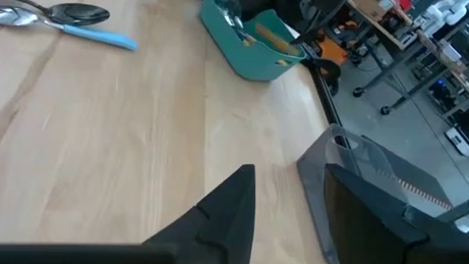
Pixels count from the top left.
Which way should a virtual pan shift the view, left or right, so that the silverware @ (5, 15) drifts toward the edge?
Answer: right
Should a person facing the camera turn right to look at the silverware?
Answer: yes
